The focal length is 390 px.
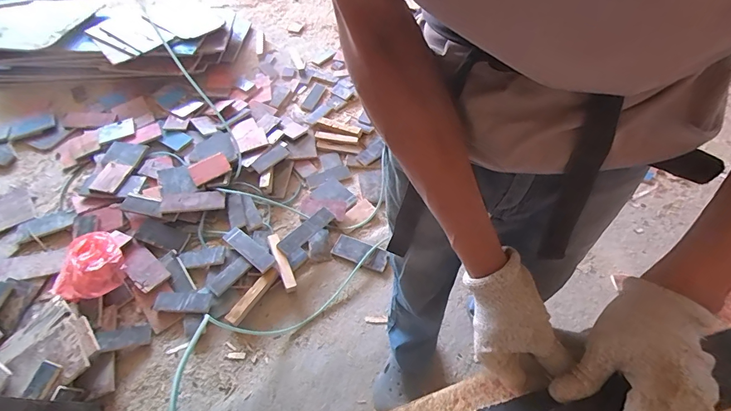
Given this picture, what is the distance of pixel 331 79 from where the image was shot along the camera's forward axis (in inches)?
79.97

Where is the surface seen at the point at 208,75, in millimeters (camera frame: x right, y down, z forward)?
(-791, -656, 1951)

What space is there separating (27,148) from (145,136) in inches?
15.80

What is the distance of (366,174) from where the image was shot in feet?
5.197

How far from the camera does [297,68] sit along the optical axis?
2.079m

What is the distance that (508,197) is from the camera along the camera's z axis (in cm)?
49.3

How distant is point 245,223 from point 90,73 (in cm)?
107.2

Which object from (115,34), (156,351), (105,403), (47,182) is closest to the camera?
(105,403)

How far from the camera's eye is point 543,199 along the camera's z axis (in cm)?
47.3

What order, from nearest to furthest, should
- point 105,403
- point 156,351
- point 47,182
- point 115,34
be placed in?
point 105,403
point 156,351
point 47,182
point 115,34

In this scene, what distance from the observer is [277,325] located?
3.978 ft

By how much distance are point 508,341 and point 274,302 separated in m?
1.017

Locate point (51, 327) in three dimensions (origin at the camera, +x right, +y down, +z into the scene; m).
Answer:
(-0.920, 0.359, 1.135)

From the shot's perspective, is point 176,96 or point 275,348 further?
point 176,96

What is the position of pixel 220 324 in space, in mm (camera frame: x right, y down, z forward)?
(-450, 369, 1200)

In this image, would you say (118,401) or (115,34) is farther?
(115,34)

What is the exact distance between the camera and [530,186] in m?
0.456

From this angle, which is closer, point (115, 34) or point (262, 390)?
point (262, 390)

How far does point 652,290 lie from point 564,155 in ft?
0.456

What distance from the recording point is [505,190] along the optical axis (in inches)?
19.09

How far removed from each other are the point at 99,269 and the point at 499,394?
123.0 cm

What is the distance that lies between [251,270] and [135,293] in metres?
0.363

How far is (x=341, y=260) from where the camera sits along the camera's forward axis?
53.10 inches
